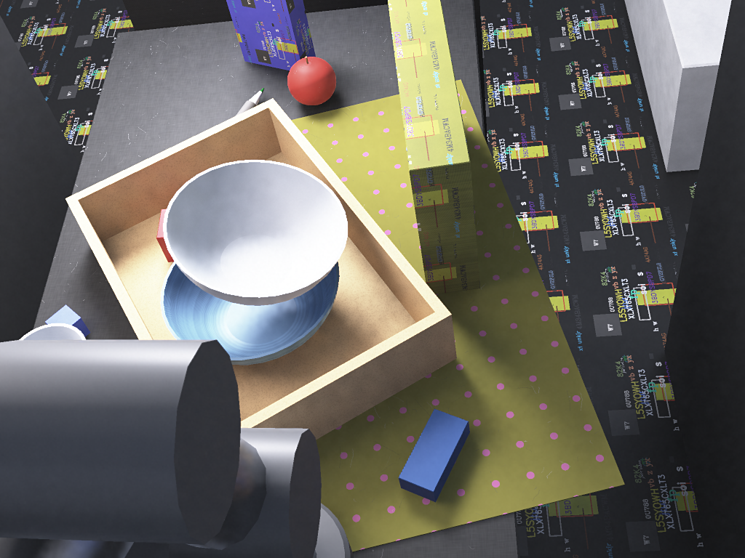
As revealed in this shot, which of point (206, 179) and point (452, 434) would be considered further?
point (206, 179)

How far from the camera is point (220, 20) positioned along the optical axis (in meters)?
1.438

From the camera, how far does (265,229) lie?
0.997 meters

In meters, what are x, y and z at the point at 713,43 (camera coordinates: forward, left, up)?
(2.068, -0.744, 0.516)

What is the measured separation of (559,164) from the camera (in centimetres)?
235.7

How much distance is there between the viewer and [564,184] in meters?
2.314

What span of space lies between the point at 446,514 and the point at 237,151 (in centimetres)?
50.4

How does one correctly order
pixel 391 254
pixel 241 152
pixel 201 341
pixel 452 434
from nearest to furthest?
pixel 201 341 < pixel 452 434 < pixel 391 254 < pixel 241 152

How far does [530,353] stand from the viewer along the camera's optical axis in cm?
92.9

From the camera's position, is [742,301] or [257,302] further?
[742,301]

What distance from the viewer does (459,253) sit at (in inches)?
36.90

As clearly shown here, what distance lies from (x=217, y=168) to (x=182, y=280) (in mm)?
123

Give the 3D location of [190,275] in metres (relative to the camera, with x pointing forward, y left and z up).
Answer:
(0.880, 0.169, 0.004)

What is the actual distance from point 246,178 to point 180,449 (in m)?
0.579

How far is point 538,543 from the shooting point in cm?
177.3

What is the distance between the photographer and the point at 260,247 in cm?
98.3

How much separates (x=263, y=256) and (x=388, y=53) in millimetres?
405
